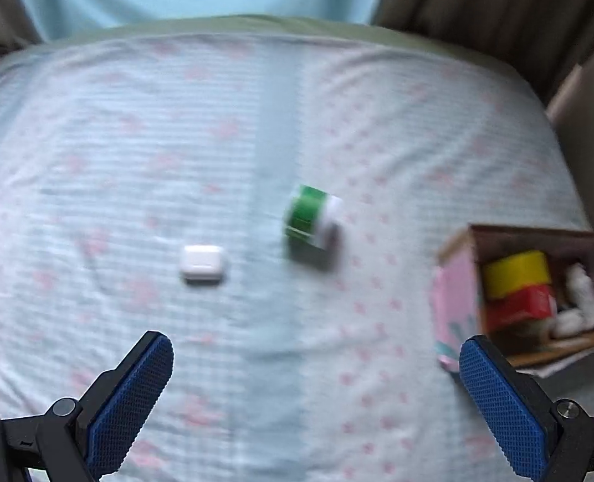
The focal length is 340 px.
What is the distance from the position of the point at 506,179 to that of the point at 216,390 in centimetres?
59.2

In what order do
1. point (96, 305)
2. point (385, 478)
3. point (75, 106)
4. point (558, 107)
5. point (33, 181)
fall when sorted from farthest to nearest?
point (558, 107), point (75, 106), point (33, 181), point (96, 305), point (385, 478)

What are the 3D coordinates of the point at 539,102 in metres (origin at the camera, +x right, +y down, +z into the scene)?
(0.588, -0.344, 0.628)

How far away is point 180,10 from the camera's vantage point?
702 millimetres

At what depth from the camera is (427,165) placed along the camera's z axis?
525mm

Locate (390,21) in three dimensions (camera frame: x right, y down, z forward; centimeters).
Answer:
(21.4, -52.1, 66.2)

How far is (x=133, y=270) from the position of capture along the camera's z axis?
0.403m

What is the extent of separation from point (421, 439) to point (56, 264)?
0.533 metres

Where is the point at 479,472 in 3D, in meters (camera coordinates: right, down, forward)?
(0.234, 0.305, 0.321)

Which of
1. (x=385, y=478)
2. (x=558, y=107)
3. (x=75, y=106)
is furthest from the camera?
(x=558, y=107)

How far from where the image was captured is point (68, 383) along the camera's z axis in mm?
326

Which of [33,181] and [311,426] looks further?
[33,181]

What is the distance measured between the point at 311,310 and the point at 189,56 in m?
0.533

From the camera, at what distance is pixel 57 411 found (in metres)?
0.065

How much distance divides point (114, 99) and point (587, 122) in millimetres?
1090

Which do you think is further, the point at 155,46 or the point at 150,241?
the point at 155,46

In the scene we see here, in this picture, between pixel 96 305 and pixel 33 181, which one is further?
pixel 33 181

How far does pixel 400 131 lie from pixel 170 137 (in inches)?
15.19

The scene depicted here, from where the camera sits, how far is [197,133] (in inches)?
19.87

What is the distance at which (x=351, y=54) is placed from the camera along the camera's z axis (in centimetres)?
60.2

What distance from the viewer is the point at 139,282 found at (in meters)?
0.398

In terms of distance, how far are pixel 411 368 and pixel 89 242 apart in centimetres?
45.8

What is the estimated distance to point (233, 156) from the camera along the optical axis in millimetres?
493
